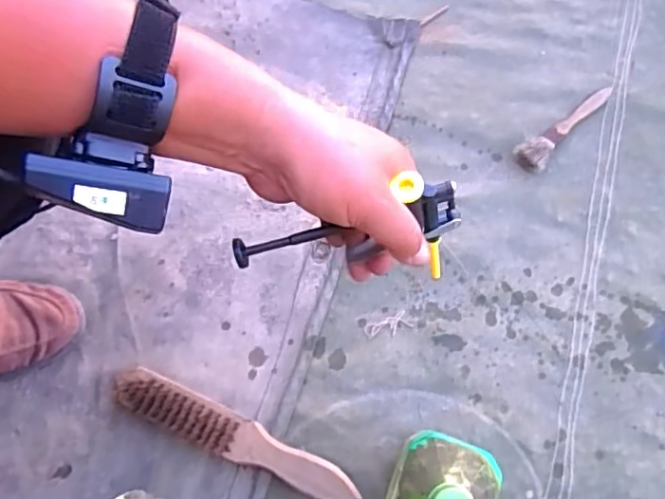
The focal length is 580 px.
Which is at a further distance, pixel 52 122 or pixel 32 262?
pixel 32 262

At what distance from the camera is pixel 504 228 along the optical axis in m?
0.65

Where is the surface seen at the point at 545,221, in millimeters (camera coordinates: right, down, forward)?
(242, -32, 651)

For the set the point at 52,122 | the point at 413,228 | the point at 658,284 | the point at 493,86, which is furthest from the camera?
the point at 493,86

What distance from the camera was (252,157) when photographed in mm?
334

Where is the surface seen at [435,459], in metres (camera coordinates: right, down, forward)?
(0.075, 0.151, 0.417)

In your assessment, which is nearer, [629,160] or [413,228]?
[413,228]

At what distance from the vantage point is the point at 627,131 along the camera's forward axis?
0.68 metres

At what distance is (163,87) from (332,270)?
1.214 feet

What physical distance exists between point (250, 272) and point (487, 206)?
0.28 m

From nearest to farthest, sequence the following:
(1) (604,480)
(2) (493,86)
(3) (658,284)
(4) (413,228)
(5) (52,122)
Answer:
1. (5) (52,122)
2. (4) (413,228)
3. (1) (604,480)
4. (3) (658,284)
5. (2) (493,86)

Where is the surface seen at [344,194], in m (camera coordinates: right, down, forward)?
(0.007, -0.032, 0.334)

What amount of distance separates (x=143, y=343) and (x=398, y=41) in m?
0.47

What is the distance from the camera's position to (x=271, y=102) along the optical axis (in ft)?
1.04

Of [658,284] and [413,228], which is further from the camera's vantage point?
[658,284]

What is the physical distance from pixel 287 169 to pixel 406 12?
50.0 centimetres

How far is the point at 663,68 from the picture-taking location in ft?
2.29

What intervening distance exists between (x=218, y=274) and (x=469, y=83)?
380 millimetres

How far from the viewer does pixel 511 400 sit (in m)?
0.59

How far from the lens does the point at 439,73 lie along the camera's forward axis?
0.72 m

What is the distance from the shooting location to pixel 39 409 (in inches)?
24.09

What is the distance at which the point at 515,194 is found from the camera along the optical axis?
66.6 cm

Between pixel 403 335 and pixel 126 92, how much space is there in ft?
1.34
